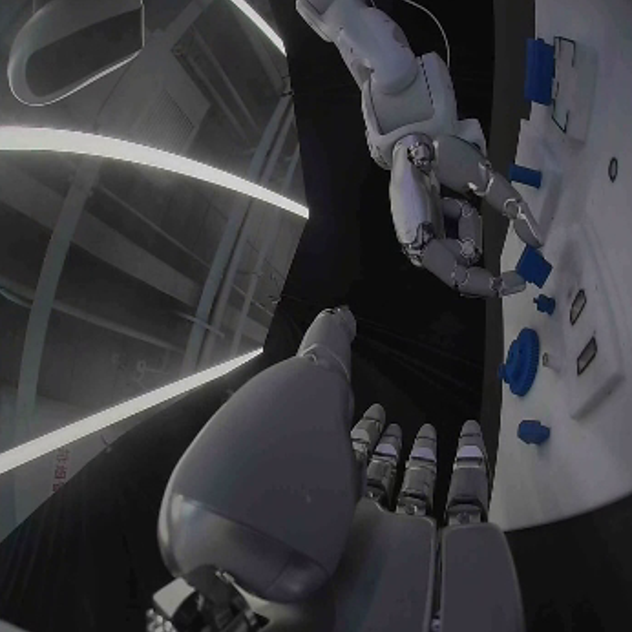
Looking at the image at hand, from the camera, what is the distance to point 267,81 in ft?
8.605

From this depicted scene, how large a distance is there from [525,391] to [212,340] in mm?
2460

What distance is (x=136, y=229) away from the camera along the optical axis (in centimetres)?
180.8

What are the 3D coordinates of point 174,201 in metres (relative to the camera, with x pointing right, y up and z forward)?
(-1.320, 0.892, 2.069)

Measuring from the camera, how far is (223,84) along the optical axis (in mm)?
2212

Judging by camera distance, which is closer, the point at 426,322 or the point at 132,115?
the point at 426,322

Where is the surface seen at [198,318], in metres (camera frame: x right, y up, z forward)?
(-1.116, -0.007, 2.224)

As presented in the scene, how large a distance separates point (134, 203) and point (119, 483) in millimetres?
1903

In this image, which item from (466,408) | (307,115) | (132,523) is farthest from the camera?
(307,115)

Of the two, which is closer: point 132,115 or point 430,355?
point 430,355

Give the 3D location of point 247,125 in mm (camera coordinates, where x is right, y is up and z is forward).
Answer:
(-770, 1793, 2566)

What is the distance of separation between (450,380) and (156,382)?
242.1 centimetres

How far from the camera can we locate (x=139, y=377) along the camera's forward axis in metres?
1.979

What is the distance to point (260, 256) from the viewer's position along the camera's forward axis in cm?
262.2

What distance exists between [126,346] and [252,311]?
4.276 ft

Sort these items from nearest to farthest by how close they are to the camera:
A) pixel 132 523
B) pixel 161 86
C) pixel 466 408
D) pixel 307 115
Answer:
pixel 132 523, pixel 466 408, pixel 307 115, pixel 161 86

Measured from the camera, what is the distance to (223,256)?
2.381 metres

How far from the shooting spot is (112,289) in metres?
1.707

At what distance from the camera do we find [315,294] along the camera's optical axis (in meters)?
1.471

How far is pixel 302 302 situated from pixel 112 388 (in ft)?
6.715

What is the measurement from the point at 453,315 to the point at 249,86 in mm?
2922

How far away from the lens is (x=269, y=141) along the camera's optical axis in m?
2.758

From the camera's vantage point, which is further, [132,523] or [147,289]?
[147,289]
